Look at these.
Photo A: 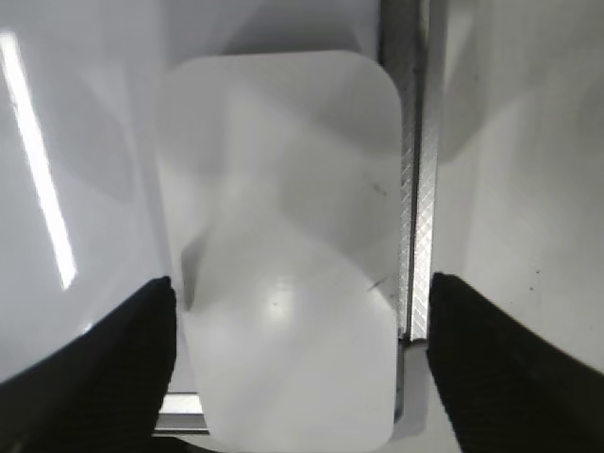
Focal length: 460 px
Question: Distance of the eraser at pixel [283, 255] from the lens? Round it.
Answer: approx. 0.12 metres

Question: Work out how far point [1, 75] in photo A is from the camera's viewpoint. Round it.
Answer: approx. 0.14 metres

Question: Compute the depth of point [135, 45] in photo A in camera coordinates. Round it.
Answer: approx. 0.13 metres

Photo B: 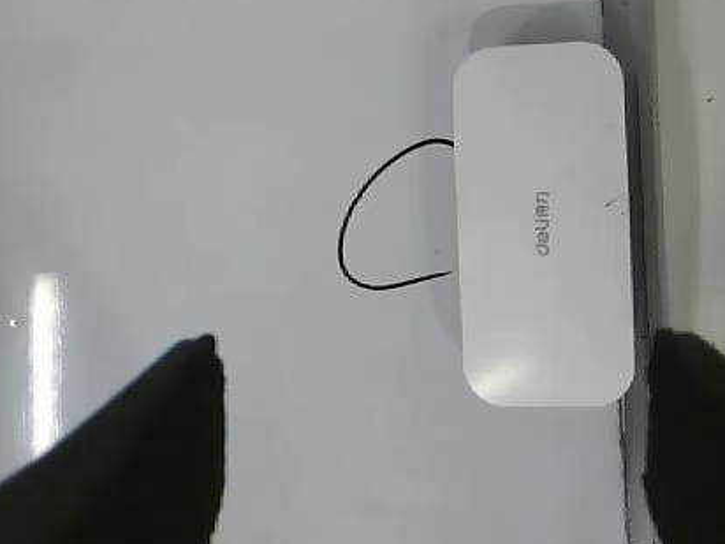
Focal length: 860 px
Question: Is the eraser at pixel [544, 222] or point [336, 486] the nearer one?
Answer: the eraser at pixel [544, 222]

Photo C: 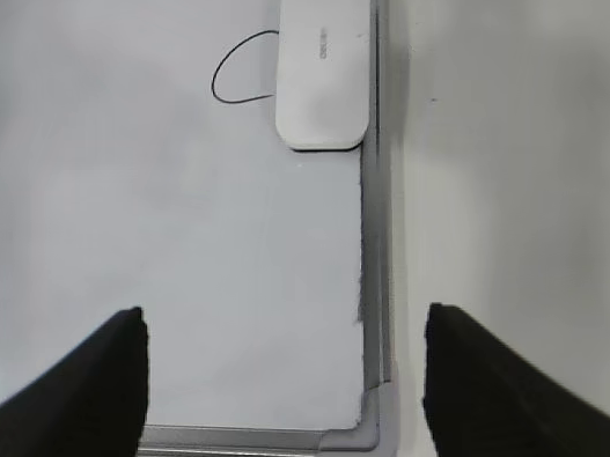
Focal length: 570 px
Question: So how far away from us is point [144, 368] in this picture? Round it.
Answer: approx. 0.12 metres

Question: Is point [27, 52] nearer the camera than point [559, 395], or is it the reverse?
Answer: point [559, 395]

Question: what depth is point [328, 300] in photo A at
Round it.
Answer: approx. 0.12 metres

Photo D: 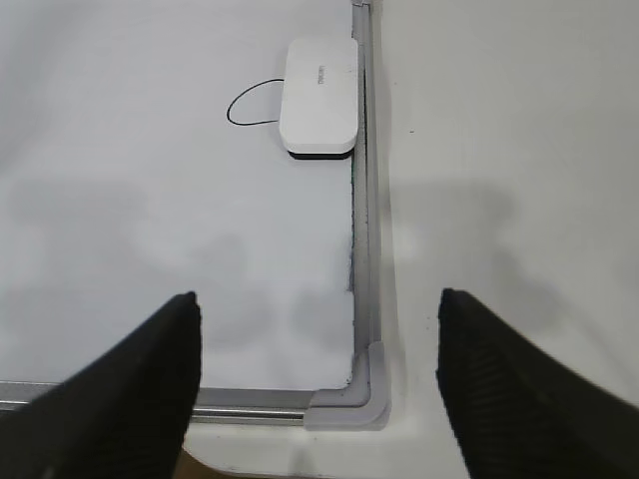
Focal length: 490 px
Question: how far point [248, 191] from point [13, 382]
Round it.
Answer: approx. 0.19 metres

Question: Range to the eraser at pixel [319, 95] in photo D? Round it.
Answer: approx. 0.40 metres

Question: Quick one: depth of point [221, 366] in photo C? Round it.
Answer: approx. 0.36 metres

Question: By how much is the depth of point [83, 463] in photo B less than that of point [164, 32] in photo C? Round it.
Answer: 0.34 metres

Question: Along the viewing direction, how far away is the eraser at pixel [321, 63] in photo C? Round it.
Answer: approx. 0.38 metres

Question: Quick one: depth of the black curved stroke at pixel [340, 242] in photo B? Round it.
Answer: approx. 0.35 metres

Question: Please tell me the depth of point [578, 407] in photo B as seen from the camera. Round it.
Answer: approx. 0.33 metres

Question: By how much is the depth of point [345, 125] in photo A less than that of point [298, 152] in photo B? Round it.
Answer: 0.24 metres

